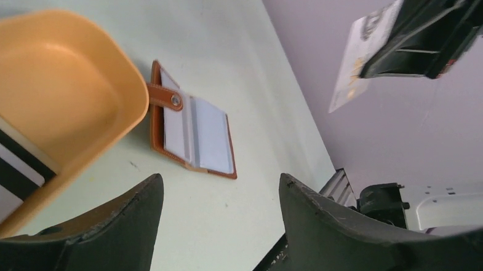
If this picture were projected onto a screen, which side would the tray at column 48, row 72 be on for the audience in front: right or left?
Left.
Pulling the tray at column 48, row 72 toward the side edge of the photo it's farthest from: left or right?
Right.
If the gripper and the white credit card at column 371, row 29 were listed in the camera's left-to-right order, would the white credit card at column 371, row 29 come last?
Yes.
